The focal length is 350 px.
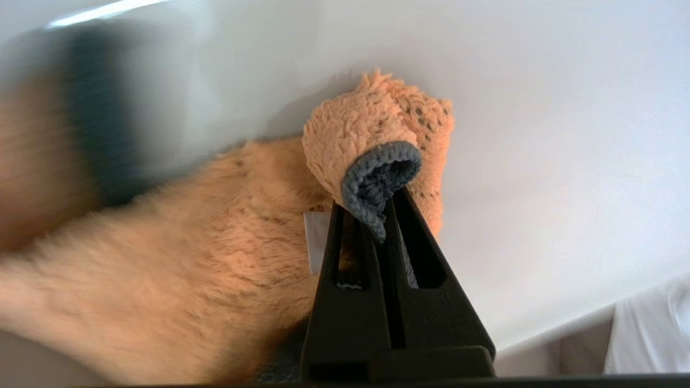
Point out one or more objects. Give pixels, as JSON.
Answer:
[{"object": "towel", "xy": [215, 258]}]

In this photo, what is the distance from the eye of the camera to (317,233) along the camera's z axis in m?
0.13
